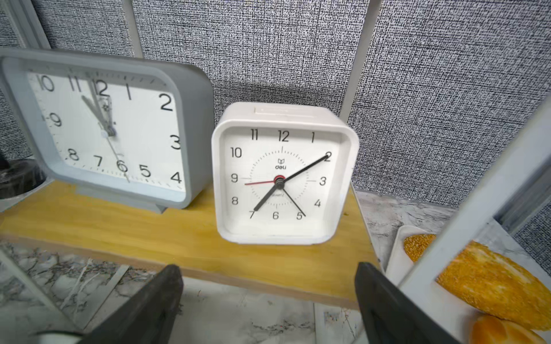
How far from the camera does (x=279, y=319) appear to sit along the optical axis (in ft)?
0.813

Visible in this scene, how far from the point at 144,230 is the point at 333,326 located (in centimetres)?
24.9

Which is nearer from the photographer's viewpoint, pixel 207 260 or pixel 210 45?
pixel 207 260

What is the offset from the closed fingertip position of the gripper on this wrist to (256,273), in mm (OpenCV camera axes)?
(-9, 16, 33)

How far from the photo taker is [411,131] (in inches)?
16.84

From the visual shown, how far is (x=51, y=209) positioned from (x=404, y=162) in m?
0.588

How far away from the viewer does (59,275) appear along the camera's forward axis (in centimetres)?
27.5

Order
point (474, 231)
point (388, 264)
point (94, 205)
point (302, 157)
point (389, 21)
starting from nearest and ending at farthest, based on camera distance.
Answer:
point (474, 231), point (302, 157), point (94, 205), point (388, 264), point (389, 21)

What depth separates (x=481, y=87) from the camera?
1.201 feet

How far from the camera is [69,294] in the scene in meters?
0.257

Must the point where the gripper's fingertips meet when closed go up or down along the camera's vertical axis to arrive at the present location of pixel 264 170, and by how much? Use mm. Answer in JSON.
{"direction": "up", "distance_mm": 48}

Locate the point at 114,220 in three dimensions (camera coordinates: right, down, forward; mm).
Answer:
(-123, 40, 154)

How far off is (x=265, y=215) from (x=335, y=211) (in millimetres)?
47

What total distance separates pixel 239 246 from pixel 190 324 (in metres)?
0.175

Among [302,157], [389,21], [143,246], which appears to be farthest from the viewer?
[389,21]

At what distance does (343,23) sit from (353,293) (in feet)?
1.379

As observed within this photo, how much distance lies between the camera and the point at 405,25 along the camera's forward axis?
34.8 cm

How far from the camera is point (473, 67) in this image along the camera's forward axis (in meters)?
0.355

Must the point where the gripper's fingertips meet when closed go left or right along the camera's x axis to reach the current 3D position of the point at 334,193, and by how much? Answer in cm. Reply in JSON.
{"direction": "right", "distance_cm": 4.1}

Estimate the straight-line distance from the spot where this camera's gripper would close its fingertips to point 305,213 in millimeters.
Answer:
48

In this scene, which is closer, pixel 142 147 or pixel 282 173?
pixel 282 173

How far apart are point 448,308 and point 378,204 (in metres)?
0.198

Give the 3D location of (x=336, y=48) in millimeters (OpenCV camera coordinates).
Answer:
(137, -223, 387)

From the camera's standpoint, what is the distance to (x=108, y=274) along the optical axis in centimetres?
28.1

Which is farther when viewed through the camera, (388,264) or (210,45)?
(210,45)

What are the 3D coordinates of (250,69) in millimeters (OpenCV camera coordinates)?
(-42, -209, 444)

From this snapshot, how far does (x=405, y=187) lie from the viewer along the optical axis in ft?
1.587
